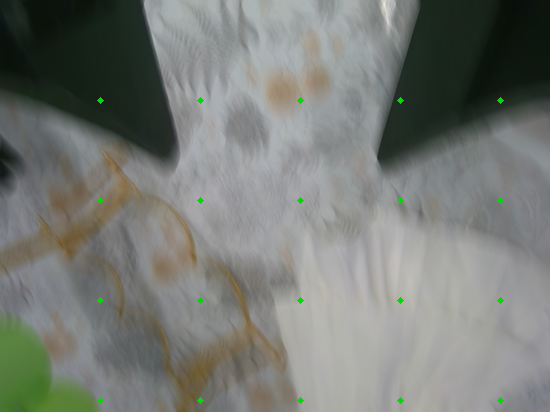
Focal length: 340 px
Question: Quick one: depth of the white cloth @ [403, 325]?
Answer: 14.4 inches

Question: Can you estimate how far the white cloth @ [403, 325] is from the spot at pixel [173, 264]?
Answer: 11.9 inches

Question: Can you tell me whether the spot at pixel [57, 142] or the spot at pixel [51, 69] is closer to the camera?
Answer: the spot at pixel [51, 69]

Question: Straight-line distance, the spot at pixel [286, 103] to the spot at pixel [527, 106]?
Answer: 12.4 inches

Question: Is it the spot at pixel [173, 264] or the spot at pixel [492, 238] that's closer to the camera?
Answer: the spot at pixel [492, 238]

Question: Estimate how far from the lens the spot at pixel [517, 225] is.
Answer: 14.1 inches

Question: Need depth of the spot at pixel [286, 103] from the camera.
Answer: 14.9 inches

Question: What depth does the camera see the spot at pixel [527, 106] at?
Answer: 3.2 inches

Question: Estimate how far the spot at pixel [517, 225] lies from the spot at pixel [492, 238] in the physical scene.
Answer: 1.1 inches

